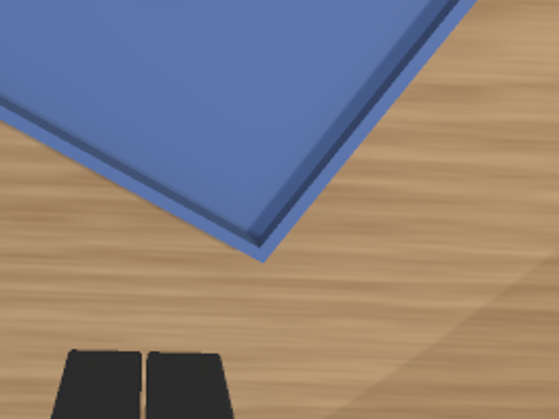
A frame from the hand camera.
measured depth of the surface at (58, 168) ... 18.1 inches
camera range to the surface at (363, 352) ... 20.4 inches
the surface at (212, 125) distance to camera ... 17.8 inches
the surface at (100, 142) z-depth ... 17.8 inches
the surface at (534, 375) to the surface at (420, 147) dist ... 4.8 inches
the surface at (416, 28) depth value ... 17.3 inches
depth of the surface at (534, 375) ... 20.9 inches
